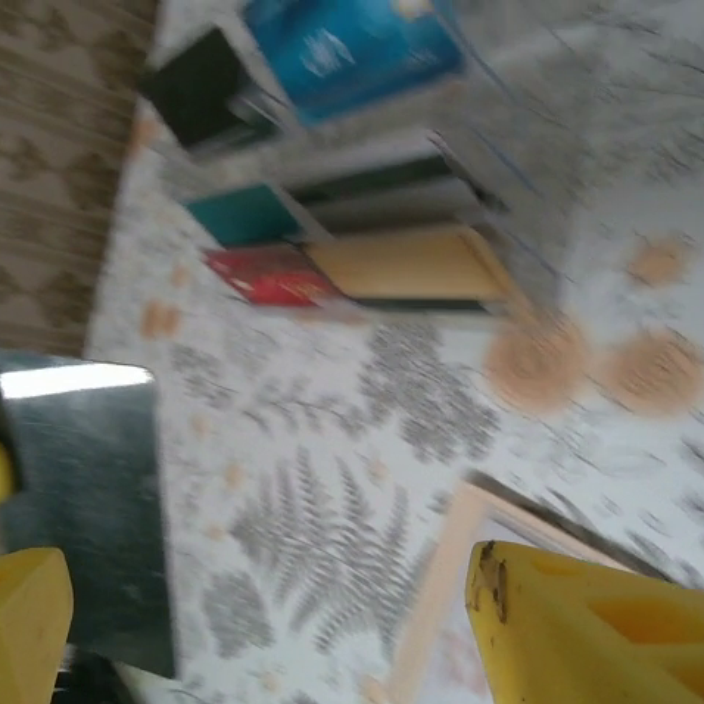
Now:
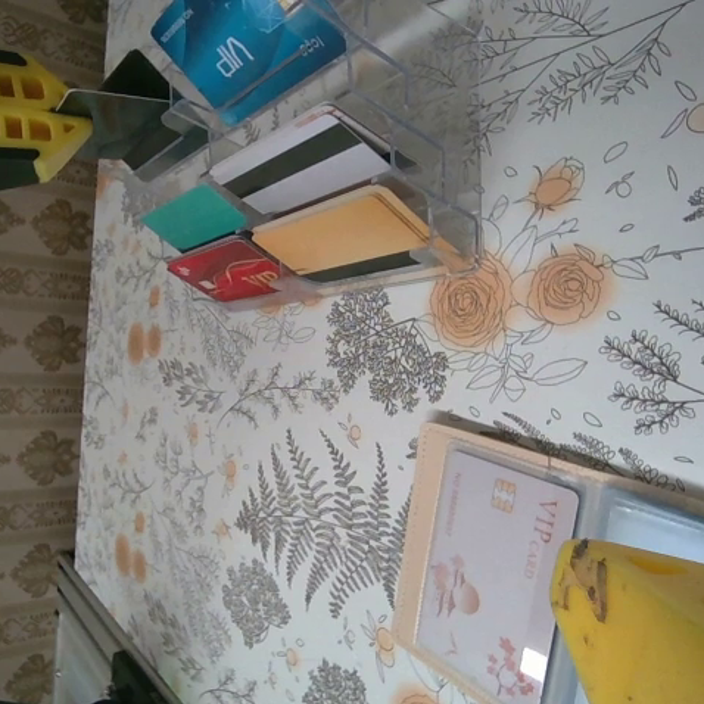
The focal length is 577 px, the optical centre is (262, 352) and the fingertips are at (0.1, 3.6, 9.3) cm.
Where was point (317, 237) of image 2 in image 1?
[380, 265]
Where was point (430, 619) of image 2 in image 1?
[433, 687]
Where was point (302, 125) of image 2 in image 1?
[398, 148]
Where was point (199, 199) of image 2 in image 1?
[254, 197]
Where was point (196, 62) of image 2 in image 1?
[285, 53]
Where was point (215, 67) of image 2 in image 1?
[307, 63]
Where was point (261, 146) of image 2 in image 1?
[342, 158]
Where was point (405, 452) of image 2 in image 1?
[430, 504]
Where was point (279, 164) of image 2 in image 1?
[358, 181]
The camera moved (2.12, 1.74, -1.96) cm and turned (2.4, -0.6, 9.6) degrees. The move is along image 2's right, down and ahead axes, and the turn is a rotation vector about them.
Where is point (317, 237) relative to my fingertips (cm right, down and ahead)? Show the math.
In image 1: (380, 265)
Lens distortion: small
With the camera's turn undone = (380, 265) rotated by (-2.4, 0.6, -9.6) degrees = (371, 270)
Parallax in x = 371 - 317 = 54 px
Pixels from centre = 371 - 262 = 109 px
Depth = (focal length * move right - pixels from centre * move ahead) / parallax = (577 * 2.12 - 109 * (-1.96)) / 54 = (1223.24 - (-213.64)) / 54 = 1436.88 / 54 = 26.6 cm
Right of the camera = (x - centre x) * depth / focal length = (317 - 262) * 26.6 / 577 = 2.5 cm
Down from the camera = (y - centre y) * depth / focal length = (237 - 352) * 26.6 / 577 = -5.3 cm
Offset = (right, down, depth) - fingertips = (2.5, -5.3, 26.6) - (0.1, 3.6, 9.3) = (2.4, -8.9, 17.3) cm
Would the fingertips close on that exact spot? no
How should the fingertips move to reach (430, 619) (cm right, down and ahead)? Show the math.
In image 1: (433, 687)
Lens distortion: small
With the camera's turn undone = (433, 687) rotated by (-2.4, 0.6, -9.6) degrees = (501, 686)
Parallax in x = 501 - 430 = 71 px
Pixels from centre = 501 - 262 = 239 px
Depth = (focal length * move right - pixels from centre * move ahead) / parallax = (577 * 2.12 - 239 * (-1.96)) / 71 = (1223.24 - (-468.44)) / 71 = 1691.68 / 71 = 23.8 cm
Right of the camera = (x - centre x) * depth / focal length = (430 - 262) * 23.8 / 577 = 6.9 cm
Down from the camera = (y - centre y) * depth / focal length = (619 - 352) * 23.8 / 577 = 11.0 cm
Offset = (right, down, depth) - fingertips = (6.9, 11.0, 23.8) - (0.1, 3.6, 9.3) = (6.8, 7.4, 14.5) cm
Would the fingertips close on that exact spot? no
